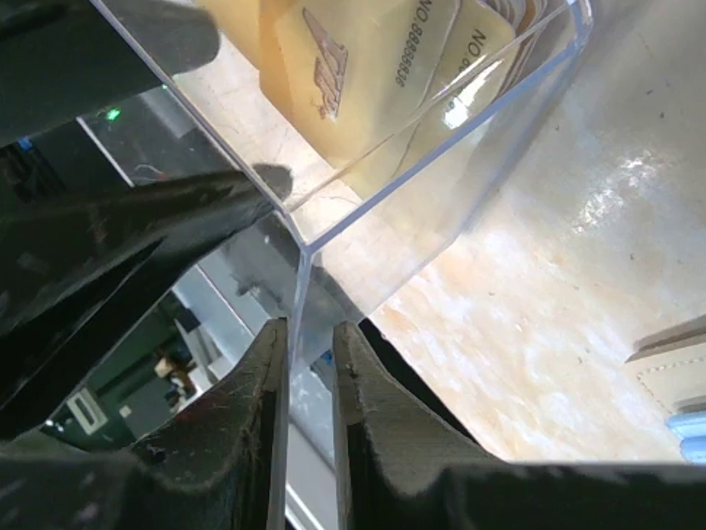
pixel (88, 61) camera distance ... 4.8 in
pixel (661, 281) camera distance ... 5.0 in
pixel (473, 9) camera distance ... 4.1 in
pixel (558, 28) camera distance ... 3.9 in
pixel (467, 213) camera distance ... 6.5 in
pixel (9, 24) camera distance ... 4.1 in
